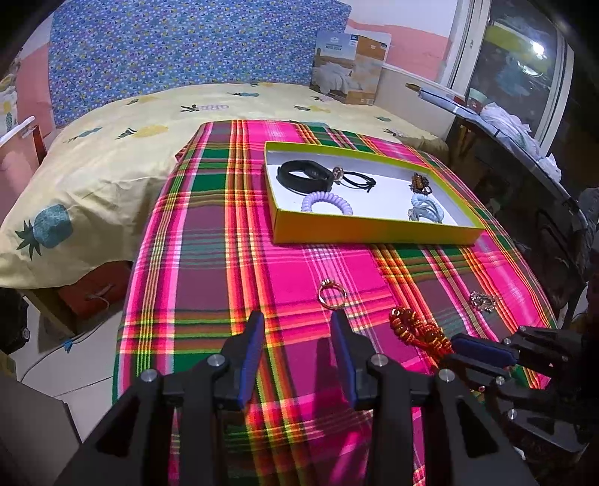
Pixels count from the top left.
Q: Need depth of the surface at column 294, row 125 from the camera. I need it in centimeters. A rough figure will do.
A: Approx. 42 cm.
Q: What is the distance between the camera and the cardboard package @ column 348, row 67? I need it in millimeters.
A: Approx. 1035 mm.
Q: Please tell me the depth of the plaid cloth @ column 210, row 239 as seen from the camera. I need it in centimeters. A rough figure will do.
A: Approx. 18 cm.
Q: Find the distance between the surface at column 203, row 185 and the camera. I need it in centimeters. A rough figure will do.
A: Approx. 23 cm.
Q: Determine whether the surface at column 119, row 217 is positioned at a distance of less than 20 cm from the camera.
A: No.
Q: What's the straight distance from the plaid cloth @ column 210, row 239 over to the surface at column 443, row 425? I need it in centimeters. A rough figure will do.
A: Approx. 19 cm.
